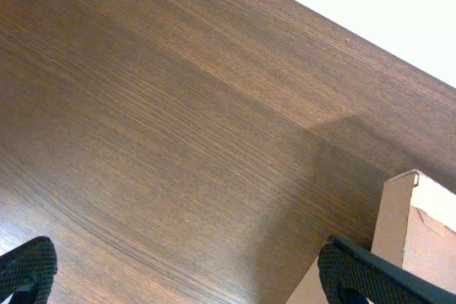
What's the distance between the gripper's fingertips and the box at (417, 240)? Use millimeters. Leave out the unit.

337

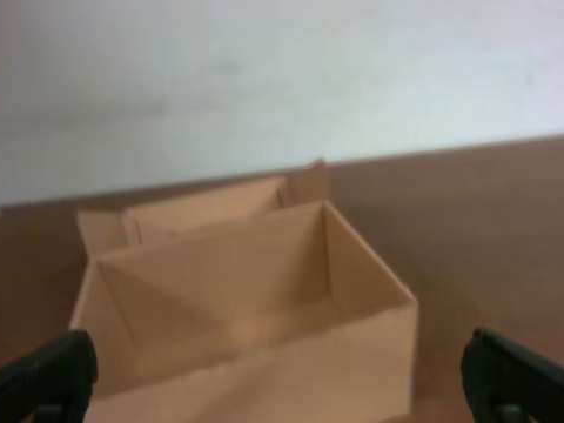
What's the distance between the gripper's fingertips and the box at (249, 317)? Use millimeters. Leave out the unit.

265

